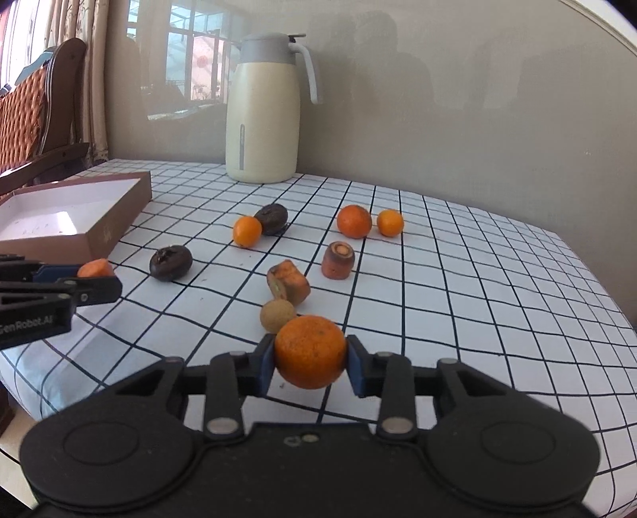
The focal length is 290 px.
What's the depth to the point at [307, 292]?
The camera is 23.3 cm from the point at [307, 292].
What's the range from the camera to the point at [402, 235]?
Somewhere near 38.0 cm.
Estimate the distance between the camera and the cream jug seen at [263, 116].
43.6 cm, roughly.
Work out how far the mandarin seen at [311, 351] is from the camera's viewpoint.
Estimated at 11.1 cm.
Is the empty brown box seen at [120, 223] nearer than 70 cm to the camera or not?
yes
